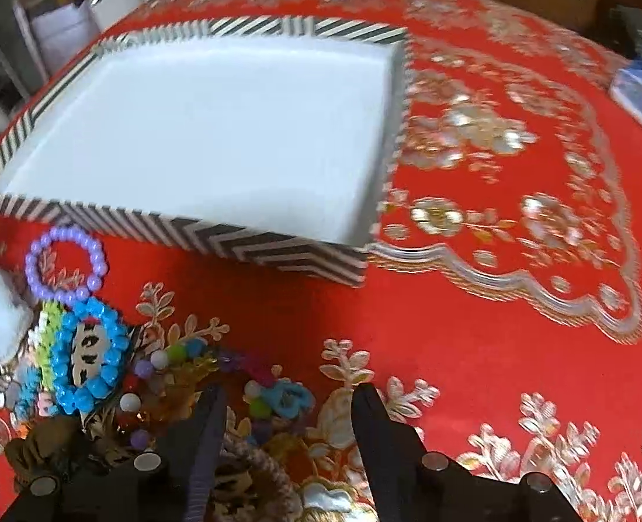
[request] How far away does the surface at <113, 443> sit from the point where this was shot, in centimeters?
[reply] about 13 centimeters
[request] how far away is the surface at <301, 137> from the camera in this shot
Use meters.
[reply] about 0.23 meters
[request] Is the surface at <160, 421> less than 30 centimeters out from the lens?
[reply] yes
